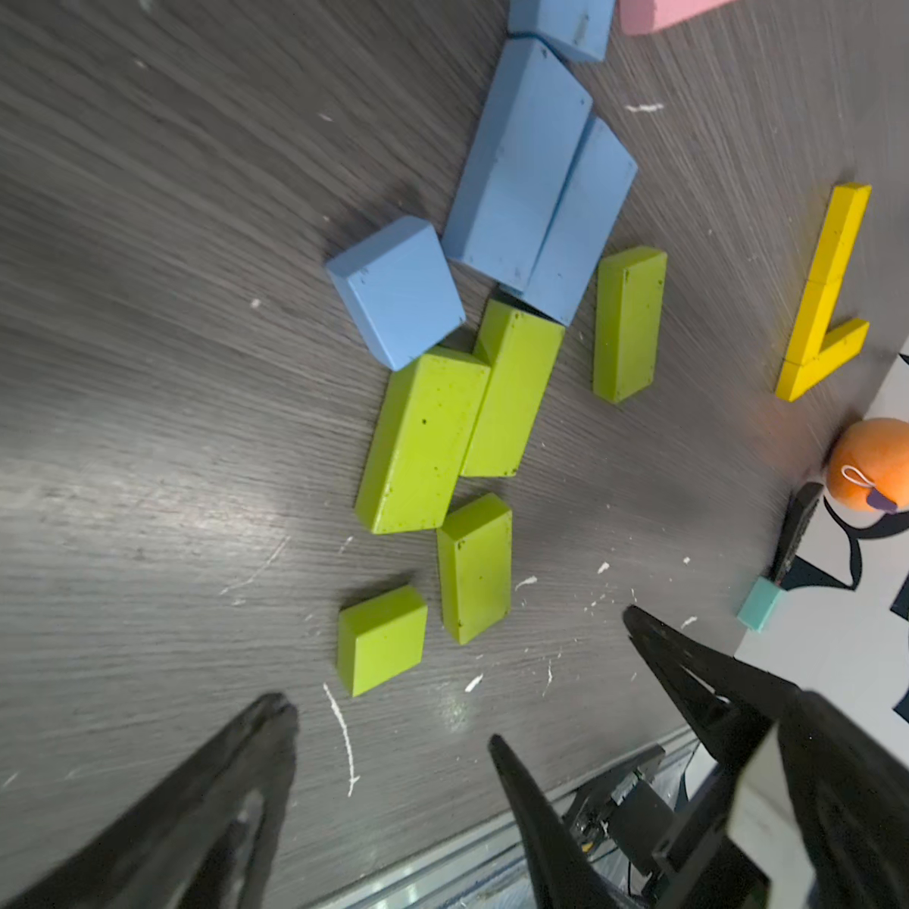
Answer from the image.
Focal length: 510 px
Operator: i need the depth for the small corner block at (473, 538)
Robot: roughly 20.5 centimeters
